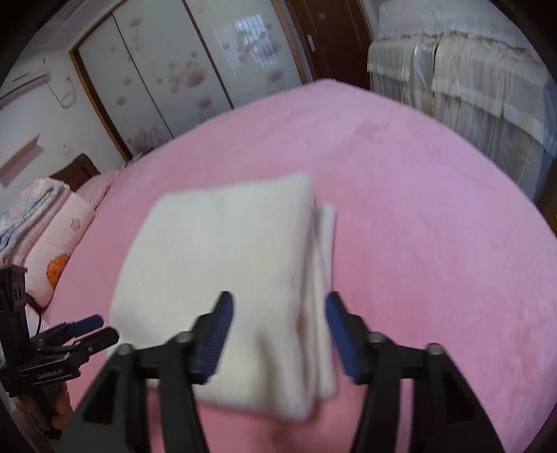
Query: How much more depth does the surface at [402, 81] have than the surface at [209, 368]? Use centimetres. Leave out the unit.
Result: 80.2
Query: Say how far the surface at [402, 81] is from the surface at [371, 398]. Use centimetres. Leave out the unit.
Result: 149.6
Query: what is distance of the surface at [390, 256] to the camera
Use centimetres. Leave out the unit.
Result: 20.3
